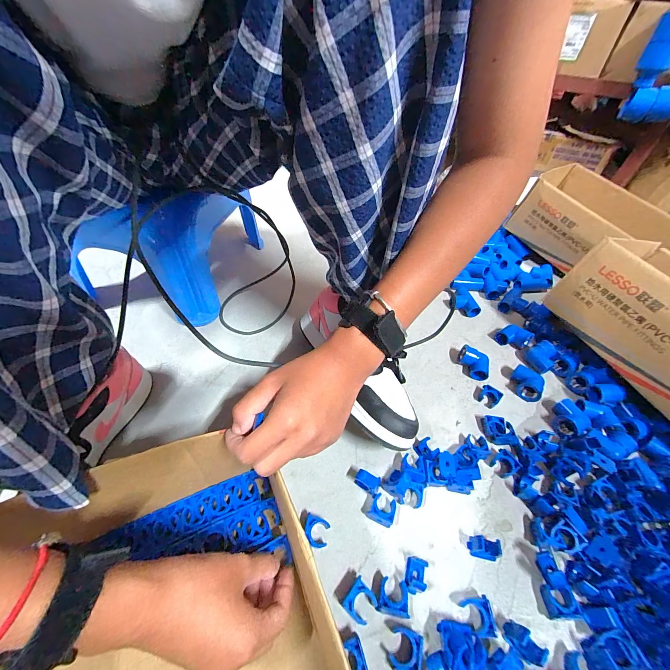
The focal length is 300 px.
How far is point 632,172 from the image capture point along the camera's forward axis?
0.761 metres

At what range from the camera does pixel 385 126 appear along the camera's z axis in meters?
0.193

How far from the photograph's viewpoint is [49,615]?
0.155 metres

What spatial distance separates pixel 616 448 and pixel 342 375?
40.2 cm

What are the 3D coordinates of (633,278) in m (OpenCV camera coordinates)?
(0.404, -0.077, 0.401)

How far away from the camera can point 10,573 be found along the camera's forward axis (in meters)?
0.154

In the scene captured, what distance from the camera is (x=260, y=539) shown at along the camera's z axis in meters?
0.292

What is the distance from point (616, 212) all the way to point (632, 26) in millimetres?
361

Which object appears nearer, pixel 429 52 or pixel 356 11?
pixel 356 11

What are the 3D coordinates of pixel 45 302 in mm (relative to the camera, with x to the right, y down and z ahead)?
(-182, -21, 186)

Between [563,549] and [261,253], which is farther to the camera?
[261,253]

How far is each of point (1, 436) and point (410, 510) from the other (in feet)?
1.157

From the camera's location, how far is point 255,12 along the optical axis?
6.25 inches

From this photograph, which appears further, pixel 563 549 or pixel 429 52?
pixel 563 549

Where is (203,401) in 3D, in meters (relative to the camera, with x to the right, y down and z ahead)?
(-0.182, 0.093, 0.409)

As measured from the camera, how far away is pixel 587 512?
0.336m

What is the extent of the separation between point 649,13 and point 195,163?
92.4 centimetres

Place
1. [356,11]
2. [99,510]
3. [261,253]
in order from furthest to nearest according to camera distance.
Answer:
1. [261,253]
2. [99,510]
3. [356,11]

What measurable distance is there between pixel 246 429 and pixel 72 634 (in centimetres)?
13.6

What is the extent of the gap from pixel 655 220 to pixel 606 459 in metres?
0.666

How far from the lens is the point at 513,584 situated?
30.0 cm

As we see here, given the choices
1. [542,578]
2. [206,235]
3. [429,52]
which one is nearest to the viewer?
[429,52]

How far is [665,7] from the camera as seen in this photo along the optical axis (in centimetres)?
56.2
